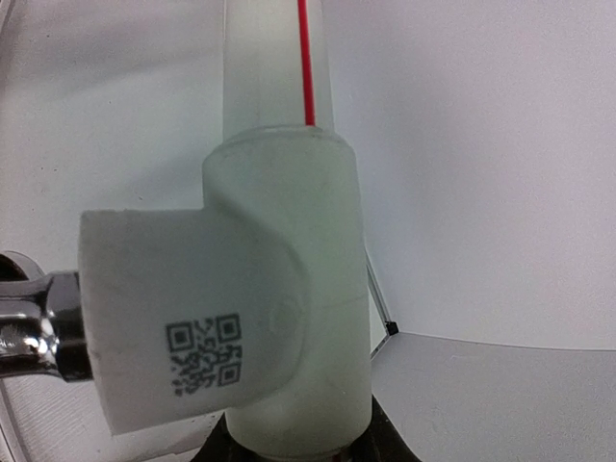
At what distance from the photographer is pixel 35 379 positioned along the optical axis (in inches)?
11.34

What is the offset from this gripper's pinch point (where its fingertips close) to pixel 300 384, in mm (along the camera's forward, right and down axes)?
(-34, -2, -21)

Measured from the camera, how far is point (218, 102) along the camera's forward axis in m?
0.486

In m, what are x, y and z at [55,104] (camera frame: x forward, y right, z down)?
(0.327, -0.319, -0.165)

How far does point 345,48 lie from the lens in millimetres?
519

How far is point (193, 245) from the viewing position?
0.051m

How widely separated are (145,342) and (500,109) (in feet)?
1.660

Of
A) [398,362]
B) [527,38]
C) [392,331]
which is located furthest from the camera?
[392,331]

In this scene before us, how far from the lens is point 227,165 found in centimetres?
6.4

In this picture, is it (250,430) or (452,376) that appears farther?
(452,376)

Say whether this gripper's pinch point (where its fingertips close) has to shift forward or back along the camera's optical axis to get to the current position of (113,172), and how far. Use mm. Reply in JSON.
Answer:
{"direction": "forward", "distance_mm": 287}

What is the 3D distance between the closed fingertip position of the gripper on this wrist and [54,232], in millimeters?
385

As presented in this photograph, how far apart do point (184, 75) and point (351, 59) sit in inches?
11.20

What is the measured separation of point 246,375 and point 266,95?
64 mm

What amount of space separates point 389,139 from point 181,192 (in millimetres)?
356

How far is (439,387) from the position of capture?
0.538 meters

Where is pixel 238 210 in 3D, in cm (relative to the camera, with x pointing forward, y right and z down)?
(6.2, -1.2, -0.4)

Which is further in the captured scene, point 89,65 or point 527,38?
point 89,65

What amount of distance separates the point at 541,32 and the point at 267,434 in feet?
1.653

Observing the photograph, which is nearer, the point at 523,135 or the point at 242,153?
the point at 242,153

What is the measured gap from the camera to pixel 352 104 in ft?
1.864

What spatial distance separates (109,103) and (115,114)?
0.062ft

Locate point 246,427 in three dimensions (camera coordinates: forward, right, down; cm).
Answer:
(6.1, -1.1, 4.2)

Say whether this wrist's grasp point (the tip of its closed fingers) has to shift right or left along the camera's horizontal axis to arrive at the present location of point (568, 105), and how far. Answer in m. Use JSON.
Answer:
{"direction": "right", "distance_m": 0.355}

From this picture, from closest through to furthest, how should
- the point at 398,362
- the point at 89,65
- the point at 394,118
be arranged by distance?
1. the point at 89,65
2. the point at 394,118
3. the point at 398,362

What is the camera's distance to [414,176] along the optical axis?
550 mm

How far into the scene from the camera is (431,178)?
0.529 meters
